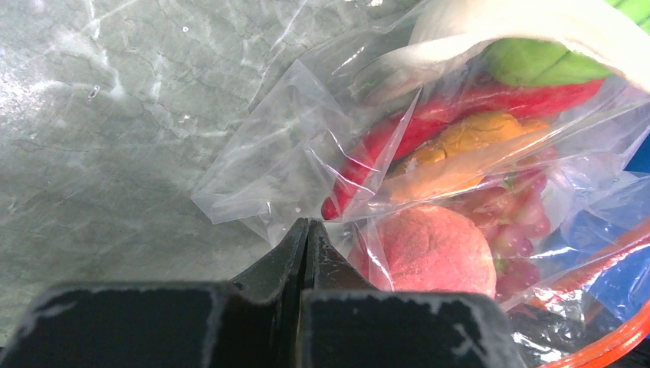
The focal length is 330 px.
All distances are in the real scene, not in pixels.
A straight line from pixel (67, 128) to pixel (202, 138) would be 4 cm long.
Relative to the camera, pixel (70, 226) sits at a depth of 13 cm.
The picture puts pixel (597, 336) at a depth of 18 cm.
Pixel (259, 103) has a depth from the camera of 14 cm.
From the viewpoint of this photo, pixel (336, 236) is 16 cm away.
